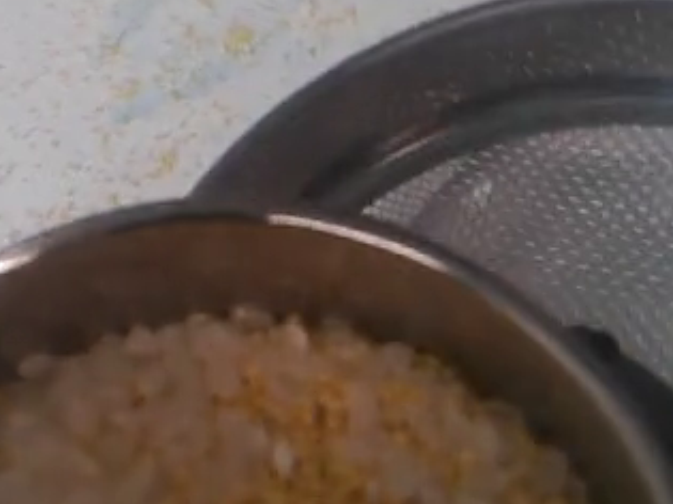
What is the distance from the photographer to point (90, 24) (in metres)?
0.354

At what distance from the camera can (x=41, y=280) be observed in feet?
0.331

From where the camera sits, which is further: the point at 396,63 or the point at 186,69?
the point at 186,69

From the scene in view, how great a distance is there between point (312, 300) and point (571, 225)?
16.9cm

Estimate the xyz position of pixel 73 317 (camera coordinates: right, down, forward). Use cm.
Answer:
(-2.6, 0.7, 10.5)

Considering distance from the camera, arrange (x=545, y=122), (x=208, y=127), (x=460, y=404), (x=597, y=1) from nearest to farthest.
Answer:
(x=460, y=404) < (x=597, y=1) < (x=545, y=122) < (x=208, y=127)

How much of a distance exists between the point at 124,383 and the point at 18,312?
1.3 centimetres

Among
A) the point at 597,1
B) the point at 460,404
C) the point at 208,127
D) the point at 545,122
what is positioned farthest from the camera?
the point at 208,127

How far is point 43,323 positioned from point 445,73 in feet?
0.545

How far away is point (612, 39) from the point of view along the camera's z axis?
24.4 centimetres

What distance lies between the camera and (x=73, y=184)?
326 millimetres

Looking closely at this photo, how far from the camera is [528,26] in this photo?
0.793 ft

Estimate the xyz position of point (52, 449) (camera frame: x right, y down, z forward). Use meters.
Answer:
(-0.025, 0.017, 0.093)

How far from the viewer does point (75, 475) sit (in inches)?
3.57

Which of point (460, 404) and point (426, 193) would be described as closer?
point (460, 404)

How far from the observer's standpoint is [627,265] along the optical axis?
260mm

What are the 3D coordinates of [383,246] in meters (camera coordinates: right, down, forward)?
(0.005, -0.001, 0.105)

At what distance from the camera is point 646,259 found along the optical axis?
0.259 m

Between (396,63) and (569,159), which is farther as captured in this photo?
(569,159)

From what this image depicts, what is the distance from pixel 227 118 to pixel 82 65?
63mm

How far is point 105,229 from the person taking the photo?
102 mm

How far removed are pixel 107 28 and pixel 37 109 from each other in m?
0.037

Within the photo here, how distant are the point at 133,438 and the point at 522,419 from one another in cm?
3.6
